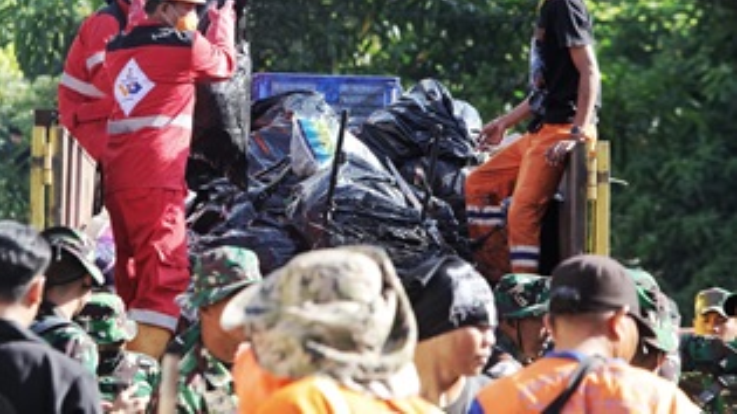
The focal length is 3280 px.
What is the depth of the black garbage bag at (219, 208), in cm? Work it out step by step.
Edge pixels: (190, 192), (251, 193)
Real size ≈ 30.9 cm
Size in pixels = √((251 − 190)² + (193 − 192)²) = 61 px
Depth = focal length × real size / size in pixels = 3280 × 30.9 / 61 = 1661.5 cm
